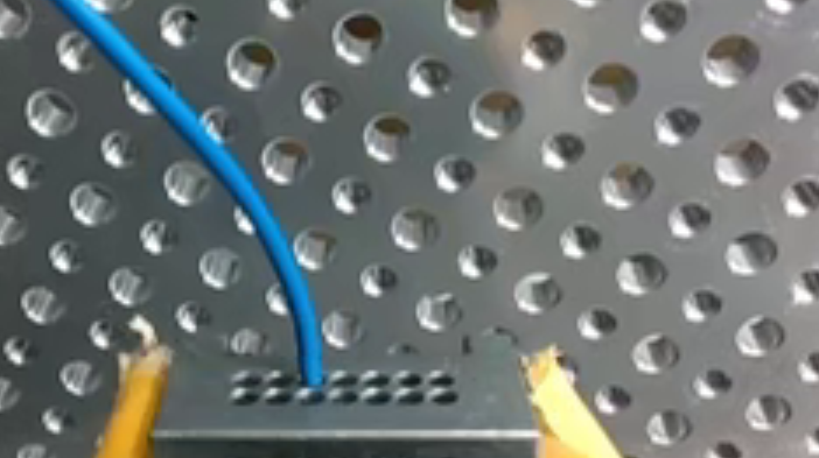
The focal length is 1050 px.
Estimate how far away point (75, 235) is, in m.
0.213
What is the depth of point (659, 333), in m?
0.214
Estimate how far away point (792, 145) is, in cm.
19.0
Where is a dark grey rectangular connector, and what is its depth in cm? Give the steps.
Pixel: (407, 435)
Edge pixels: (155, 426), (533, 422)
Span in the image = sqrt((533 - 155)**2 + (426 - 422)**2) = 378 px
True span ~ 4.4 cm
Distance = focal length * true span / span in the image = 1050 * 4.4 / 378 = 12.2 cm
